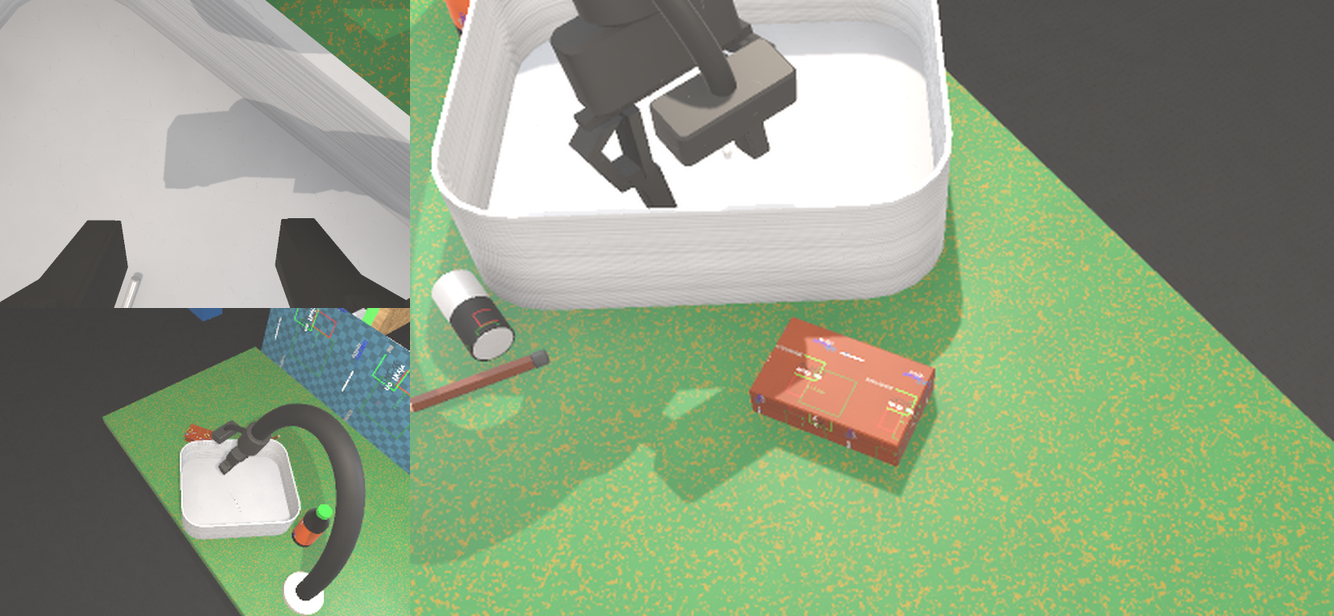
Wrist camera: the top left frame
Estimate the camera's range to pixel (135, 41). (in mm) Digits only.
120
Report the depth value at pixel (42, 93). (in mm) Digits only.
125
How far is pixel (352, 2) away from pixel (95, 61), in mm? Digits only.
127
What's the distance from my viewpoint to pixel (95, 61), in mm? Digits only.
122
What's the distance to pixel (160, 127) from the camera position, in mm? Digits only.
124
